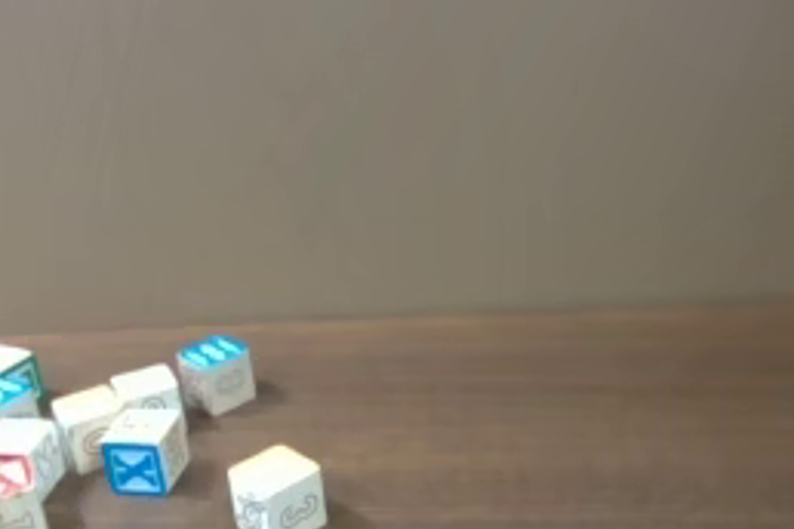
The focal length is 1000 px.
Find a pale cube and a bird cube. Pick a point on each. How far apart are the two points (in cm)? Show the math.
Pale cube: pixel (1, 490), depth: about 43.7 cm
Bird cube: pixel (146, 444), depth: about 46.4 cm
Gap across the image: about 6.0 cm
Depth gap = 46.4 - 43.7 = 2.7 cm
Total distance = sqrt(gap across the image^2 + depth gap^2) = sqrt(6.0^2 + 2.7^2) = 6.6 cm
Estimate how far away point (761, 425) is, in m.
0.479
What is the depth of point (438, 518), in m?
0.437
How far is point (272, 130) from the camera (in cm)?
60.2
